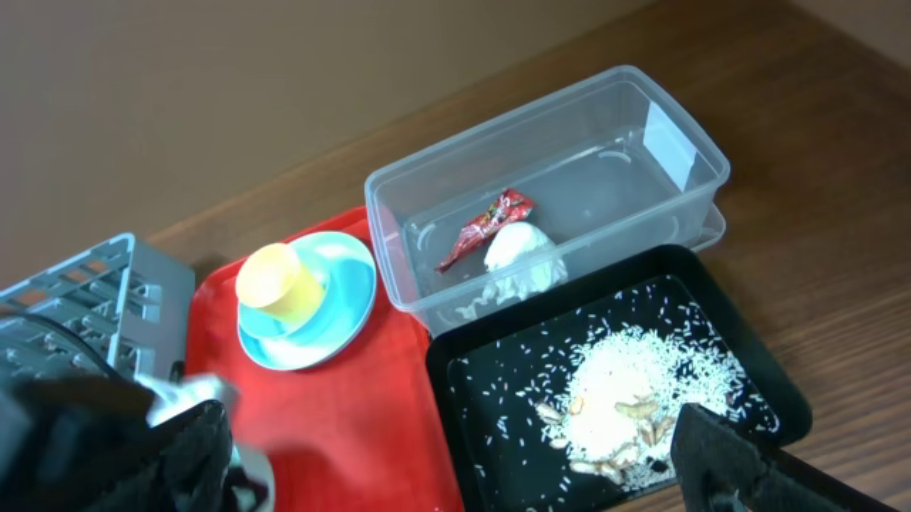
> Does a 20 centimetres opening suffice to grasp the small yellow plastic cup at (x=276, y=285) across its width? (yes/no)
yes
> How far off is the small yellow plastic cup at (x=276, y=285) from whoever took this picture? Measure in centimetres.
47.2 centimetres
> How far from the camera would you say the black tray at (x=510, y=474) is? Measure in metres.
0.398 metres
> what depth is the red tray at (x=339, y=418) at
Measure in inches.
18.6 inches
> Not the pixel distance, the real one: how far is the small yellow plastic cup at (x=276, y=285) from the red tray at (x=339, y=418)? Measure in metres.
0.151 metres
